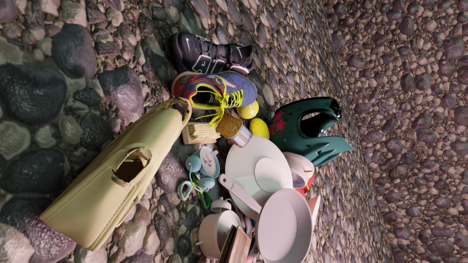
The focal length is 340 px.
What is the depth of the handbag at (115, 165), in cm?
49.1
